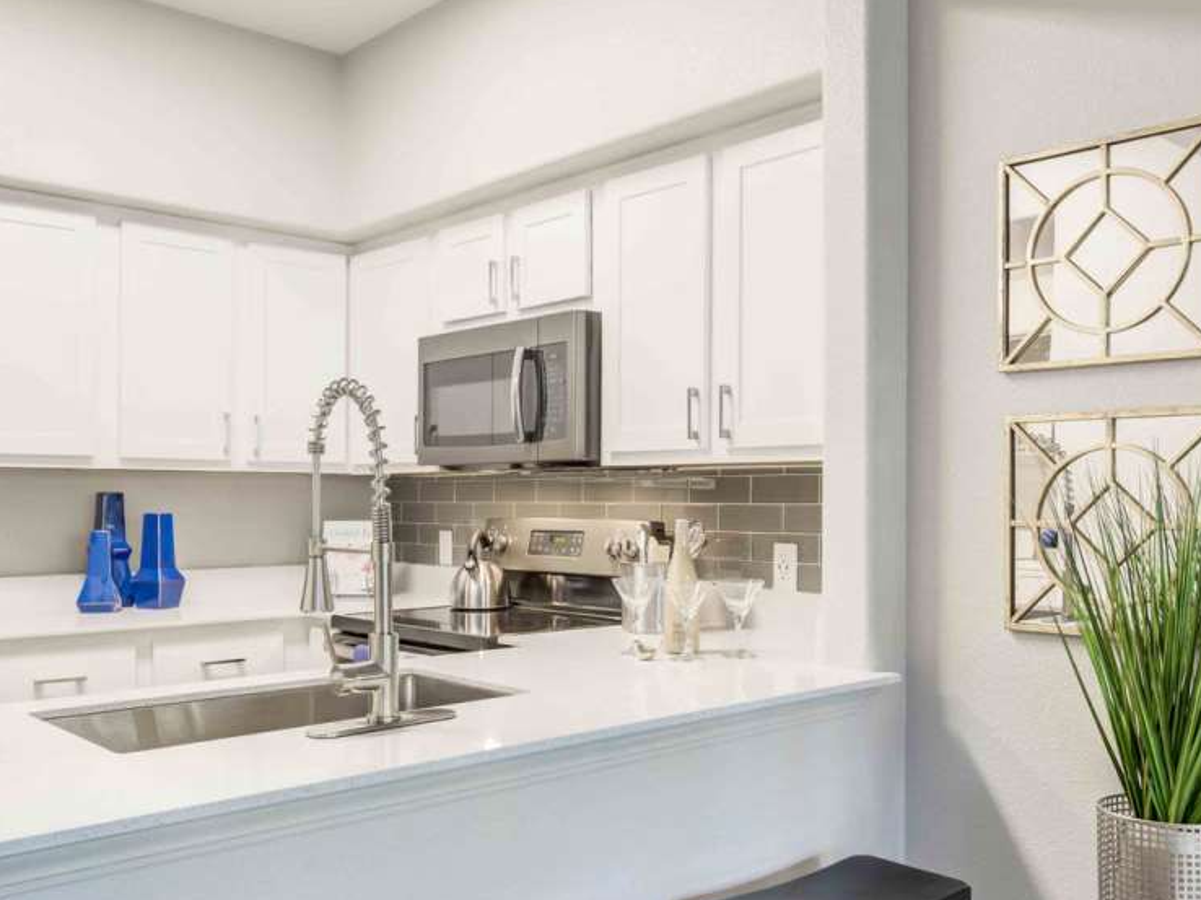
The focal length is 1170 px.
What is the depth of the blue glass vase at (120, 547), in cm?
384.0
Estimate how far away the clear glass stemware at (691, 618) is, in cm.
251.6
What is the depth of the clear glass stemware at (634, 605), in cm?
260.4
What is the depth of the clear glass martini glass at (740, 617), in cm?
288.7
